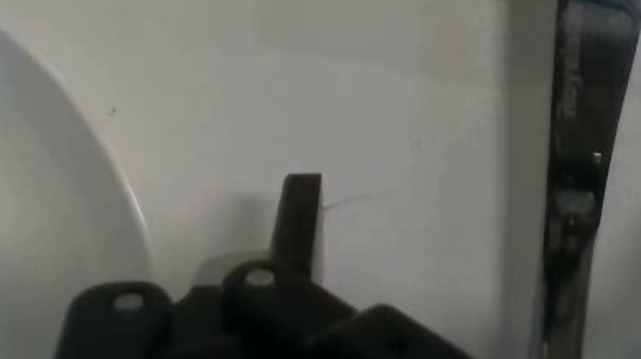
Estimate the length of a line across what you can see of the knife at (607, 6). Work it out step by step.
True span ≈ 1.7 cm
Edges: (559, 2), (640, 9)
Span in pixels = √((640 − 559)² + (9 − 2)²) = 81 px
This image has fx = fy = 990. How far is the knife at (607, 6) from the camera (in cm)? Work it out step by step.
Depth = focal length × true span / span in pixels = 990 × 1.7 / 81 = 20.8 cm
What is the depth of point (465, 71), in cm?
22.4
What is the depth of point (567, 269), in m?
0.21
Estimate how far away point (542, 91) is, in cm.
22.5
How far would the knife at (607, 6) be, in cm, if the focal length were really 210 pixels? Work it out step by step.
Depth = focal length × true span / span in pixels = 210 × 1.7 / 81 = 4.4 cm
